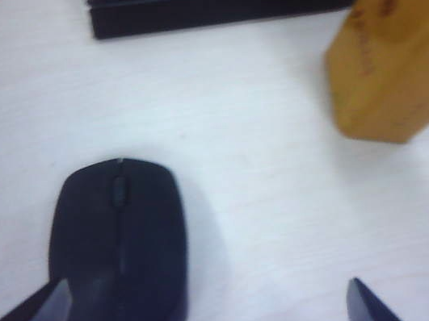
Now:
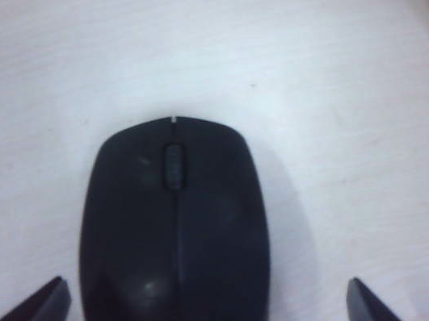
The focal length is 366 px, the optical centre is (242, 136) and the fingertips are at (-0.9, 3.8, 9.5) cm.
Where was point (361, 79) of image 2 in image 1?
[262, 132]
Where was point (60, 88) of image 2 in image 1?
[33, 139]
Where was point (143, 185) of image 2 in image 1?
[96, 204]
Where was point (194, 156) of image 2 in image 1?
[134, 184]
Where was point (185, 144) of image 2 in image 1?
[129, 176]
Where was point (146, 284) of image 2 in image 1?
[95, 281]
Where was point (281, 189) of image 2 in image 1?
[201, 211]
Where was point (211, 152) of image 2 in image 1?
[147, 182]
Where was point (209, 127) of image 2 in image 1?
[147, 165]
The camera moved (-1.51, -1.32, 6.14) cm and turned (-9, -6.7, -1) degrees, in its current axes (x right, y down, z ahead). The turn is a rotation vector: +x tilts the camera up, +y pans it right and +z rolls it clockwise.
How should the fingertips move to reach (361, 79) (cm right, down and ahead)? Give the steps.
Match in image 1: (262, 132)
Lens distortion: small
Corrected for the turn = (262, 132) rotated by (9, 6.7, 1) degrees = (307, 74)
Disparity in x = 307 - 361 = -54 px
Pixels from centre = 307 - 242 = 65 px
Depth = (focal length * move right - pixels from centre * move ahead) / disparity = (366 * (-1.51) - 65 * 6.14) / (-54) = (-552.66 - 399.1) / (-54) = -951.76 / (-54) = 17.6 cm
Right of the camera = (x - centre x) * depth / focal length = (361 - 242) * 17.6 / 366 = 5.7 cm
Down from the camera = (y - centre y) * depth / focal length = (79 - 136) * 17.6 / 366 = -2.7 cm
From the fingertips = (right, down, depth) - fingertips = (5.7, -2.7, 17.6) - (-0.9, 3.8, 9.5) = (6.6, -6.5, 8.1) cm
If I closed now, would that point be between the fingertips? no
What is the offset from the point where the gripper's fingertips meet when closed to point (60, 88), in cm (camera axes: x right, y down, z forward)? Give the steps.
Match in image 1: (33, 139)
Lens distortion: small
Corrected for the turn = (33, 139) rotated by (9, 6.7, 1) degrees = (85, 79)
Disparity in x = 85 - 60 = 25 px
Pixels from centre = 85 - 242 = -157 px
Depth = (focal length * move right - pixels from centre * move ahead) / disparity = (366 * (-1.51) - (-157) * 6.14) / 25 = (-552.66 - (-963.98)) / 25 = 411.32 / 25 = 16.5 cm
Right of the camera = (x - centre x) * depth / focal length = (60 - 242) * 16.5 / 366 = -8.2 cm
Down from the camera = (y - centre y) * depth / focal length = (88 - 136) * 16.5 / 366 = -2.2 cm
From the fingertips = (right, down, depth) - fingertips = (-8.2, -2.2, 16.5) - (-0.9, 3.8, 9.5) = (-7.3, -6.0, 7.0) cm
If I closed now, would that point be between the fingertips? no
